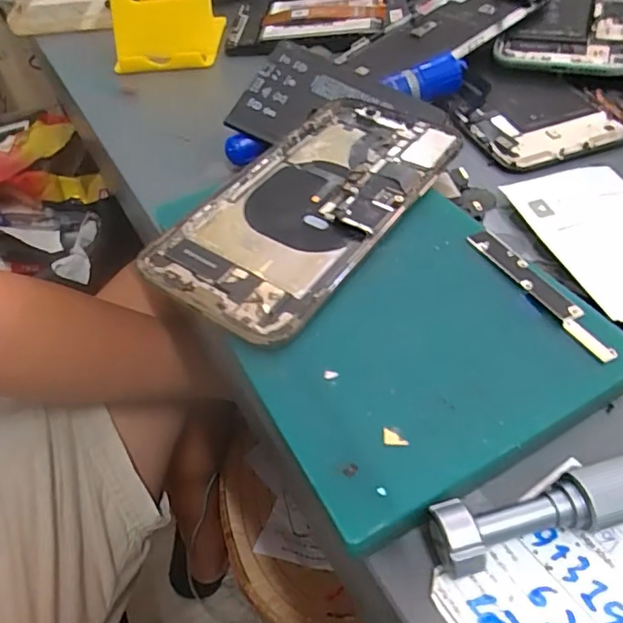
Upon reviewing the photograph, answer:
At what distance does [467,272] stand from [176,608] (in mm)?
819

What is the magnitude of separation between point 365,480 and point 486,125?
0.211 metres

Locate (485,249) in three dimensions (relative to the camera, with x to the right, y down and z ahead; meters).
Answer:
(0.064, -0.023, 0.194)

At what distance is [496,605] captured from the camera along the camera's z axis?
133mm

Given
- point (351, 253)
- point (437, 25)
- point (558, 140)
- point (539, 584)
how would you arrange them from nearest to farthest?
point (539, 584) → point (351, 253) → point (558, 140) → point (437, 25)

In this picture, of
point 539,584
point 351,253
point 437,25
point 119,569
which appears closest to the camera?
point 539,584

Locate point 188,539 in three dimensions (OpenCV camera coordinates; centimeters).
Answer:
(-17.3, 32.0, 74.0)

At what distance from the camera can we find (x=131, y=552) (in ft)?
1.413

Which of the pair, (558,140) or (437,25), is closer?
(558,140)

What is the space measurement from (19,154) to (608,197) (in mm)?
998

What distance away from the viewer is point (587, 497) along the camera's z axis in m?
0.137

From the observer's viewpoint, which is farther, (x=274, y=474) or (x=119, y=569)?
(x=274, y=474)

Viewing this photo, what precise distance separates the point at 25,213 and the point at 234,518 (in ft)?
2.018

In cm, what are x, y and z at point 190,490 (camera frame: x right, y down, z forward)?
(-15.8, 23.3, 68.8)

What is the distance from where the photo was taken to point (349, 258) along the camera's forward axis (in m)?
0.196

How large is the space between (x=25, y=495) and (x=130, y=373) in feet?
0.375

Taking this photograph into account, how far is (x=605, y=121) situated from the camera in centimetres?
26.7

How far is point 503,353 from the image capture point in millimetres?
167

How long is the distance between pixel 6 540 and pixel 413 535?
0.343 metres

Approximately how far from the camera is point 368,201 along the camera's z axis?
21.2cm

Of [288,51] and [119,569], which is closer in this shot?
[288,51]

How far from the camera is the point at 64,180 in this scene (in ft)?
2.901

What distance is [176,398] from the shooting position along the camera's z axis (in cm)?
49.4
